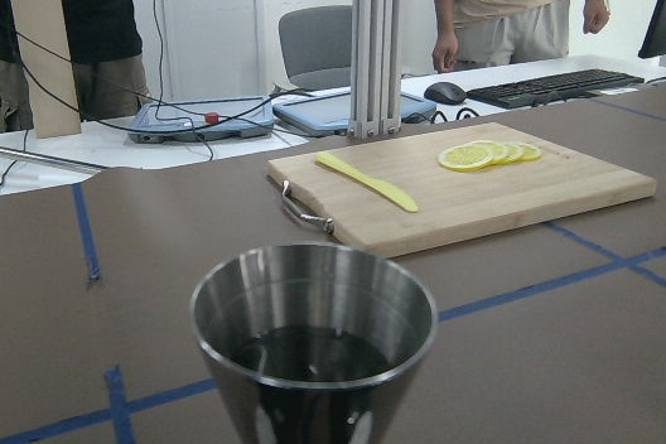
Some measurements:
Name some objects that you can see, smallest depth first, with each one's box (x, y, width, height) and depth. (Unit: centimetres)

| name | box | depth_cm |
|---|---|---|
| wooden cutting board | [269, 122, 387, 135] | 54.5 |
| yellow plastic knife | [314, 151, 105, 62] | 57.6 |
| lemon slice | [438, 143, 55, 29] | 64.8 |
| lemon slice | [469, 140, 41, 24] | 65.5 |
| lemon slice | [516, 143, 26, 18] | 65.7 |
| blue gray plastic case | [274, 92, 162, 44] | 118.8 |
| blue gray plastic case | [129, 96, 146, 48] | 121.6 |
| black computer mouse | [424, 81, 43, 24] | 135.8 |
| black keyboard | [467, 69, 176, 41] | 139.0 |
| gray chair | [279, 5, 73, 85] | 232.3 |

